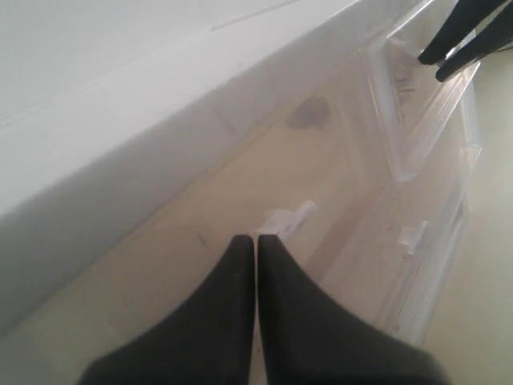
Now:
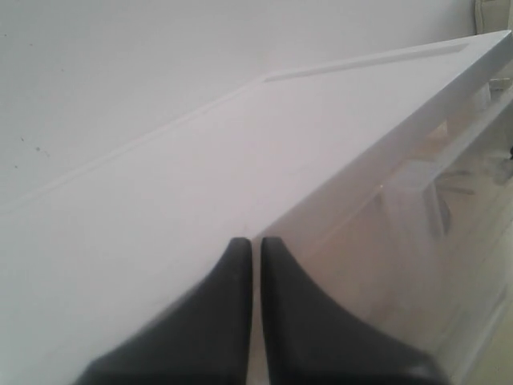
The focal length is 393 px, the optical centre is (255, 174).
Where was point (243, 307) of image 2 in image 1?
on the gripper
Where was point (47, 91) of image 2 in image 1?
out of view
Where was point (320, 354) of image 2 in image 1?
on the gripper
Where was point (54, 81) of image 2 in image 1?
out of view
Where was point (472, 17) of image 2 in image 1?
out of view
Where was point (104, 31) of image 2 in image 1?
out of view
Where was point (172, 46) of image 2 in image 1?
out of view
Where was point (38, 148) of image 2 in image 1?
out of view
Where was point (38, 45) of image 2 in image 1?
out of view
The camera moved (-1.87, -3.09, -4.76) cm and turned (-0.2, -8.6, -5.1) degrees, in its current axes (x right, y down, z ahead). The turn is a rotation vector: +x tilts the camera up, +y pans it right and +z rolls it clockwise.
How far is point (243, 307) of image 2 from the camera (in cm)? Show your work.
Same point in image 1: it moves with the camera, so can't triangulate
Depth ≈ 7.9 cm
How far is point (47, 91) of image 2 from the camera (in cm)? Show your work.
Same point in image 1: out of view, so can't triangulate
Depth ≈ 29.3 cm
